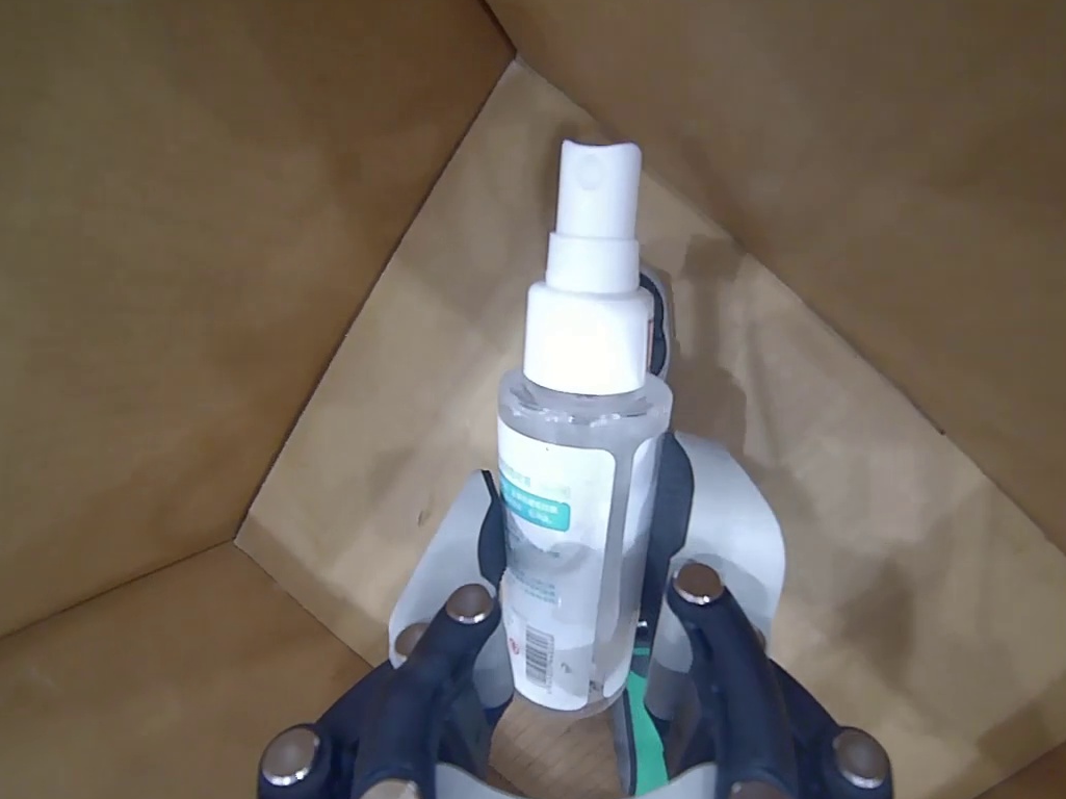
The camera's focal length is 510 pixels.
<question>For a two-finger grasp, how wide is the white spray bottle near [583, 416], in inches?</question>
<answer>The white spray bottle near [583, 416]: about 1.2 inches.</answer>
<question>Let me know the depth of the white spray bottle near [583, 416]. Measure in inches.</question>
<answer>Estimated at 3.6 inches.</answer>
